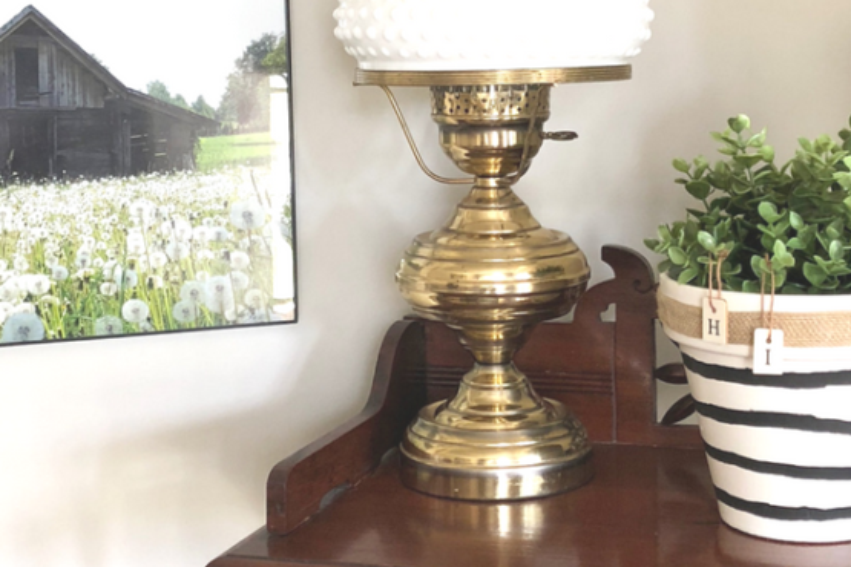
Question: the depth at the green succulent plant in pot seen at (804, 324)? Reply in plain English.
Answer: The camera is separated from the green succulent plant in pot seen at (804, 324) by 1.24m.

